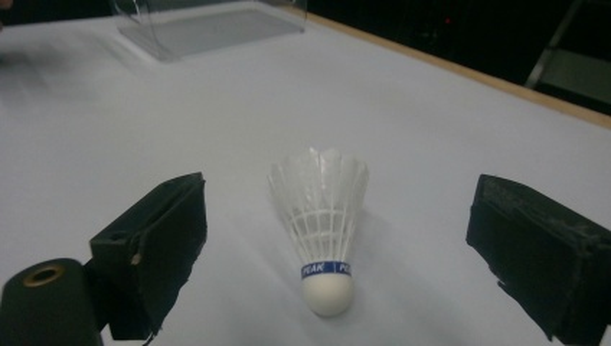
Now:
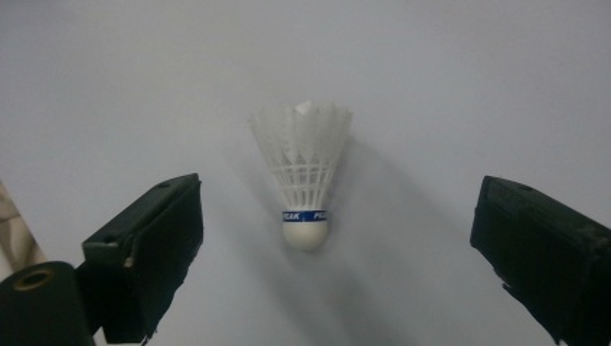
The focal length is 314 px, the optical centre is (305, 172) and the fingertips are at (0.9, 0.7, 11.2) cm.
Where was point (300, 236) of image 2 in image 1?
[324, 294]
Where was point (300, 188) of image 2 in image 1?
[323, 236]
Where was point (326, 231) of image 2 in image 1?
[351, 292]
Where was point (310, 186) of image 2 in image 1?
[333, 235]
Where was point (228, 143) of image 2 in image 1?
[240, 212]
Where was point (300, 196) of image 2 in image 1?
[323, 247]
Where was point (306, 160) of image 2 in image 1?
[330, 205]
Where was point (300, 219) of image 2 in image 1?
[323, 271]
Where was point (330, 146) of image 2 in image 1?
[352, 195]
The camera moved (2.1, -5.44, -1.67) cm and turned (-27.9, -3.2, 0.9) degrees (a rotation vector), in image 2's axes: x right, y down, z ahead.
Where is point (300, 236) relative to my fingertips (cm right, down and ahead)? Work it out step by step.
Match in image 1: (324, 294)
Lens distortion: small
Corrected for the turn = (324, 294) rotated by (27.9, 3.2, -0.9) degrees = (341, 135)
Parallax in y = 135 - 236 = -101 px
Pixels from centre = 135 - 172 = -37 px
Depth = (focal length * move down - pixels from centre * move ahead) / parallax = (314 * (-5.44) - (-37) * (-1.67)) / (-101) = (-1708.16 - 61.79) / (-101) = -1769.95 / (-101) = 17.5 cm
Right of the camera = (x - centre x) * depth / focal length = (300 - 305) * 17.5 / 314 = -0.3 cm
Down from the camera = (y - centre y) * depth / focal length = (236 - 172) * 17.5 / 314 = 3.6 cm
From the fingertips = (right, down, depth) - fingertips = (-0.3, 3.6, 17.5) - (0.9, 0.7, 11.2) = (-1.2, 2.9, 6.3) cm
Would the fingertips close on that exact spot? no
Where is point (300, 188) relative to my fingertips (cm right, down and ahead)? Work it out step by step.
Match in image 1: (323, 236)
Lens distortion: small
Corrected for the turn = (323, 236) rotated by (27.9, 3.2, -0.9) degrees = (341, 79)
Parallax in y = 79 - 188 = -109 px
Pixels from centre = 79 - 172 = -93 px
Depth = (focal length * move down - pixels from centre * move ahead) / parallax = (314 * (-5.44) - (-93) * (-1.67)) / (-109) = (-1708.16 - 155.31) / (-109) = -1863.47 / (-109) = 17.1 cm
Right of the camera = (x - centre x) * depth / focal length = (300 - 305) * 17.1 / 314 = -0.3 cm
Down from the camera = (y - centre y) * depth / focal length = (188 - 172) * 17.1 / 314 = 0.9 cm
From the fingertips = (right, down, depth) - fingertips = (-0.3, 0.9, 17.1) - (0.9, 0.7, 11.2) = (-1.2, 0.2, 5.9) cm
Would the fingertips close on that exact spot? no
